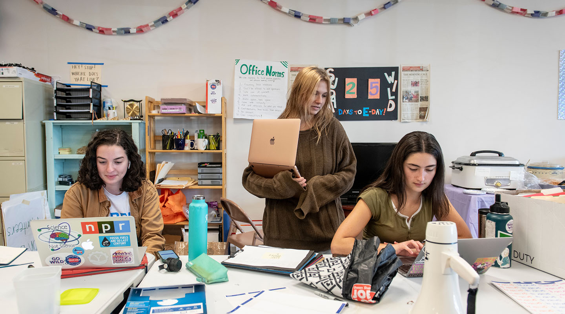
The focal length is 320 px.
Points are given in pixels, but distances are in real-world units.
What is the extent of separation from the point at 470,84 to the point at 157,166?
304cm

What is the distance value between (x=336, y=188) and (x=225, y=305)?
814 mm

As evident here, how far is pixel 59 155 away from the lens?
9.51 feet

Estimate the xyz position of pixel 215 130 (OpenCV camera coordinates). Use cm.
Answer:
(-65, -25, 313)

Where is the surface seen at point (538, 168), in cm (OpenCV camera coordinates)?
(215, 10, 272)

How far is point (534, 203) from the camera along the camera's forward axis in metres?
1.09

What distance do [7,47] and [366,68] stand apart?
11.0 ft

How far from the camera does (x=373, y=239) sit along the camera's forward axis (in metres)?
0.95

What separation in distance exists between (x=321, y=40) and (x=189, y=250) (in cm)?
252

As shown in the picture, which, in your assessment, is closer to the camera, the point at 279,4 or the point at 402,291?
the point at 402,291

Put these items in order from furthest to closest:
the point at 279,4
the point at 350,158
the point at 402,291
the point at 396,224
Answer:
the point at 279,4
the point at 350,158
the point at 396,224
the point at 402,291

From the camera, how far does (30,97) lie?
2736mm

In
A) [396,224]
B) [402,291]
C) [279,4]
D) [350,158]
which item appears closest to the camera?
[402,291]

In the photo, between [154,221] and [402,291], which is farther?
[154,221]

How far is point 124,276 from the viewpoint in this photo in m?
0.99

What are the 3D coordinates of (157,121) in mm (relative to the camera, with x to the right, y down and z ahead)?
(-1195, -336, 3100)

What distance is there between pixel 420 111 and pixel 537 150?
1.17 meters

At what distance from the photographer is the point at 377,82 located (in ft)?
10.1

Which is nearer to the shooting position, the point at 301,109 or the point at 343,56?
the point at 301,109

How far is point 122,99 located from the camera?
3.09 meters

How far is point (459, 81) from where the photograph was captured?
10.1 ft

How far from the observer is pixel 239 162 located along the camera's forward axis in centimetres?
314

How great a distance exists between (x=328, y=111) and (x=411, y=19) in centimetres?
205
